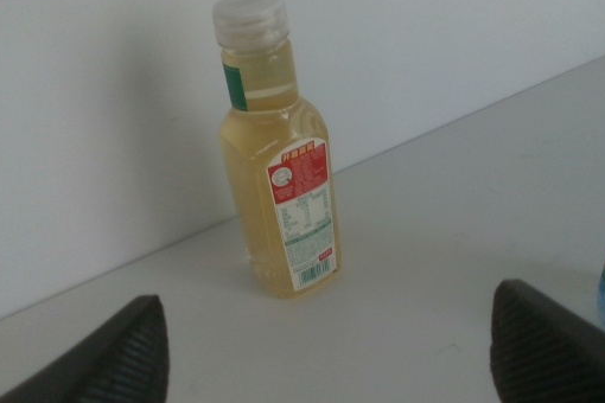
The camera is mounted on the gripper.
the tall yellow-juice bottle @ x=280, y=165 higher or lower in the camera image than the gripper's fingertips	higher
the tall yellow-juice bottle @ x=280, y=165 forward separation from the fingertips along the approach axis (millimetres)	201
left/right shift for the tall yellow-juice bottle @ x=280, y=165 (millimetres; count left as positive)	24
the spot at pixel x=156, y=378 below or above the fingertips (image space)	below
